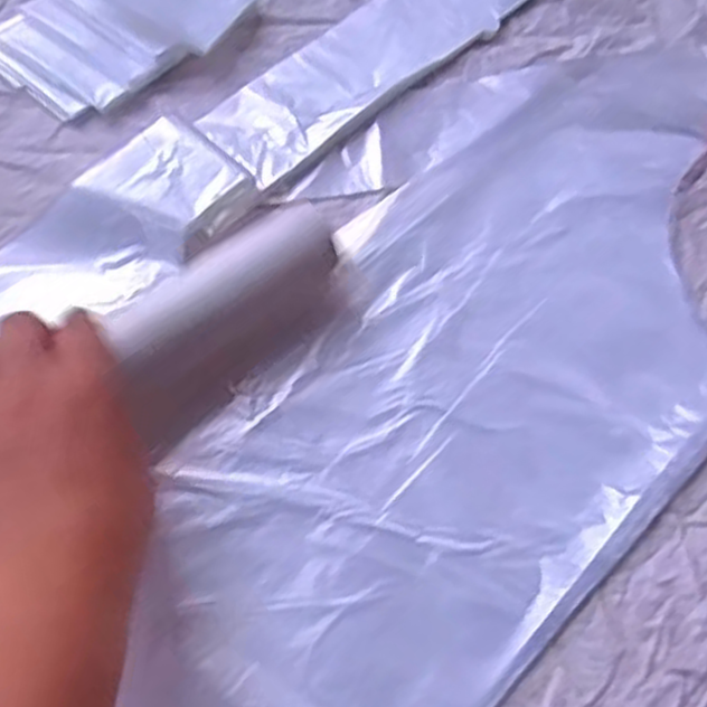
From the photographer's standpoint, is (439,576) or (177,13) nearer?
(439,576)

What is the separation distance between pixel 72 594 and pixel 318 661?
0.379 feet

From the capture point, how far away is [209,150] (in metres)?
0.445

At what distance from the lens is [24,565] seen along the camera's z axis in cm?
28.7

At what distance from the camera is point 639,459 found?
15.73 inches

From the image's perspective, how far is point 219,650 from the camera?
36.2 cm

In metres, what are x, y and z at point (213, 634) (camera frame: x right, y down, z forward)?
(-0.058, 0.115, 0.365)

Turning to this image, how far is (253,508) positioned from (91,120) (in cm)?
23.6

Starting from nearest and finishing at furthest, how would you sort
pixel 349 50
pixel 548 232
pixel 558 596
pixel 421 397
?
pixel 558 596, pixel 421 397, pixel 548 232, pixel 349 50

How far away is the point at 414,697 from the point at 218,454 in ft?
0.428

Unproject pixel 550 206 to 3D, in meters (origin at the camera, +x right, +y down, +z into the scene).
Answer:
(0.103, -0.077, 0.457)

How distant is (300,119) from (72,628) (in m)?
0.299

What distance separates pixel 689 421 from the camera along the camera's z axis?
0.407 m

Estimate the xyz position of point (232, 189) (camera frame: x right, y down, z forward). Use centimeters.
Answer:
(-6.2, -8.3, 44.4)

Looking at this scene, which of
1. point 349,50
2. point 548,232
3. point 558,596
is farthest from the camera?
point 349,50

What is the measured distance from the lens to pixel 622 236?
45.2 cm

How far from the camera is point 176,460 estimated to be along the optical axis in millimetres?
393

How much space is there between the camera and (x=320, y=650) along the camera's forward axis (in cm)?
36.1

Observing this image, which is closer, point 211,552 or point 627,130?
point 211,552

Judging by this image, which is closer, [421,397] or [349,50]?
[421,397]

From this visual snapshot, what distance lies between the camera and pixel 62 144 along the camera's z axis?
0.468 meters

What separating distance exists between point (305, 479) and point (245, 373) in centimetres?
5.8

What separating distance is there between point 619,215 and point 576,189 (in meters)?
0.026
